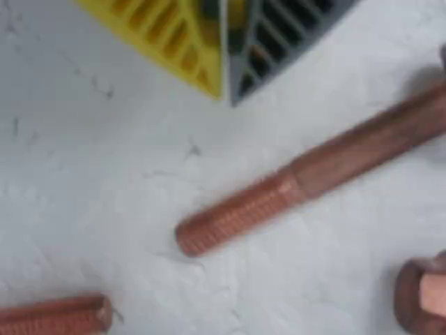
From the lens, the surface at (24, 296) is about 14.2 centimeters away.
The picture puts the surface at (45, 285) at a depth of 14.3 centimeters.
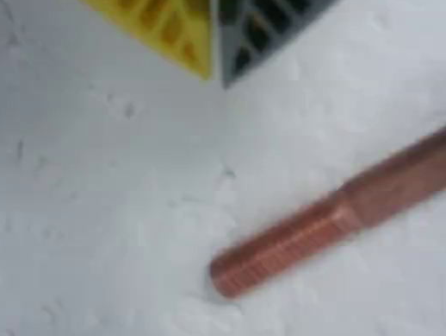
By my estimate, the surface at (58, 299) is 15.3 centimeters from the camera.
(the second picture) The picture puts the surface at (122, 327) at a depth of 15.2 centimeters.
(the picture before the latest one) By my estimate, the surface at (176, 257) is 14.7 centimeters from the camera.
